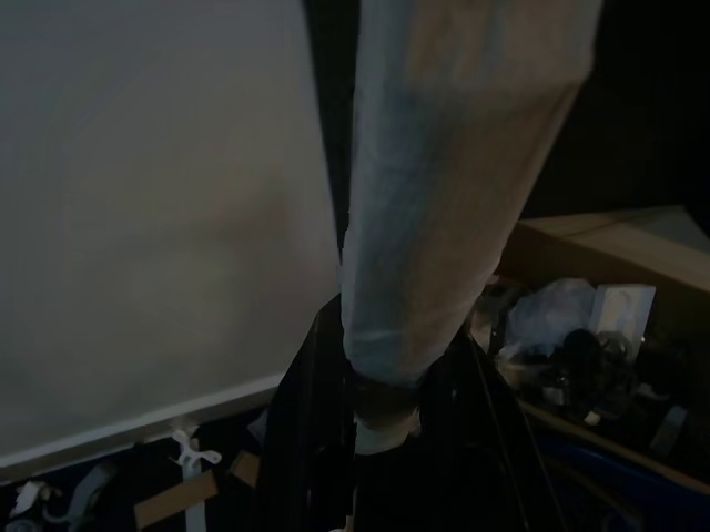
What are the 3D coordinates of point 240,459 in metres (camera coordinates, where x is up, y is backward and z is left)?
(-0.285, -0.649, 0.170)

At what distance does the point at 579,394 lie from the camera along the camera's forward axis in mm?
576

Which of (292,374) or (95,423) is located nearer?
(292,374)

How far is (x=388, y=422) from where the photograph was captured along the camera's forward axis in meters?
0.084

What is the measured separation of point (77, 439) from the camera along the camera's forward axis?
61.1 centimetres

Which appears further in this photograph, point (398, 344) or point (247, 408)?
point (247, 408)

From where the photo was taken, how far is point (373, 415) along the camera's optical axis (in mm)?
80

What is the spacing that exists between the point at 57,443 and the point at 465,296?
73.2 centimetres

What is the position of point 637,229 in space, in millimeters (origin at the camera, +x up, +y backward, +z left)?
(64, -797, -506)

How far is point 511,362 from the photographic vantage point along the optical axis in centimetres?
64.6

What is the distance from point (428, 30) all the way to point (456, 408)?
0.051 m

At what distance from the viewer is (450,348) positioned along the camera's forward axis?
0.073 m

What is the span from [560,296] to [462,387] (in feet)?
2.140

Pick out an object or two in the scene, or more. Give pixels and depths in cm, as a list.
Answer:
- pale handle [444,188]: 6.1 cm

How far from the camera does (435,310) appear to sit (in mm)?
62

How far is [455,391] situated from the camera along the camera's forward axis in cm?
6.7

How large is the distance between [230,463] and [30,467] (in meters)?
0.276

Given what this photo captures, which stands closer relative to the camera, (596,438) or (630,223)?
(596,438)
